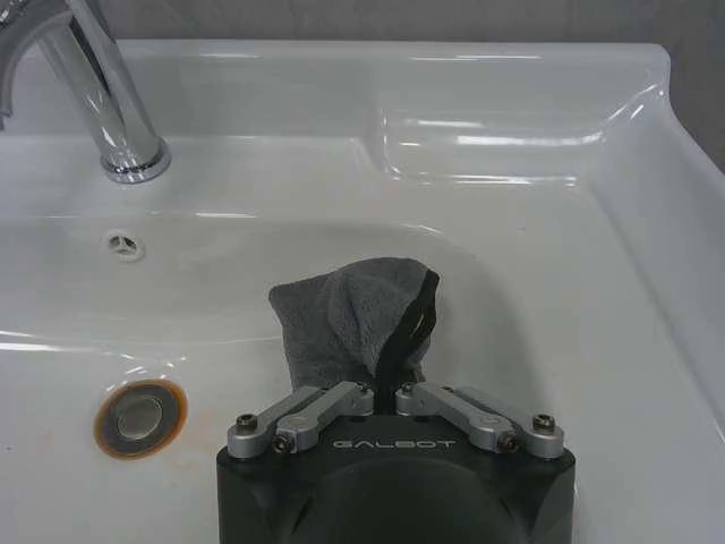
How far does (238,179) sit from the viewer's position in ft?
1.092

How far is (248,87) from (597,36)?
272 mm

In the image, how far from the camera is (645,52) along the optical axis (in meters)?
0.321

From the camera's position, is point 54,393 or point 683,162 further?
point 54,393

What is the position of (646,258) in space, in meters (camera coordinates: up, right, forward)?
(0.010, 0.180, 0.271)

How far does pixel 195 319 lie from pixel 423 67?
10.24 inches

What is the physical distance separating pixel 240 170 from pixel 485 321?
0.694ft

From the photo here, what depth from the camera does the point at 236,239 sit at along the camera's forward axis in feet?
1.006

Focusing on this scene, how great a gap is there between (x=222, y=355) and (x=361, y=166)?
0.187 metres

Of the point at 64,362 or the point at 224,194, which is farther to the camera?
the point at 64,362

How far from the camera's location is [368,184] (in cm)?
33.2

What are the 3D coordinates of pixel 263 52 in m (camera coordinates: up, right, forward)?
(0.162, -0.067, 0.320)

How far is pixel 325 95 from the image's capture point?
338mm

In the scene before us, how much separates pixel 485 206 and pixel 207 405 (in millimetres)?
260

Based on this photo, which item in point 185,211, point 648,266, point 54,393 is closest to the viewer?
point 648,266

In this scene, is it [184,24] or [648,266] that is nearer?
[648,266]

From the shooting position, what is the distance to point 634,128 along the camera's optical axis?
317 mm

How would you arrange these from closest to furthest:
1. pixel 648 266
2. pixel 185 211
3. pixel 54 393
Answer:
pixel 648 266 < pixel 185 211 < pixel 54 393

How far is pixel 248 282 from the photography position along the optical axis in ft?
1.057

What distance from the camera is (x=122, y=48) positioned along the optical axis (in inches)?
12.73

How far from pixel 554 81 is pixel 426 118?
9.7 centimetres

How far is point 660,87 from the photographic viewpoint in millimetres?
316

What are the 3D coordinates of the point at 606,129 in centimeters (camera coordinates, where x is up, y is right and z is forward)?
(11.0, 19.0, 33.1)
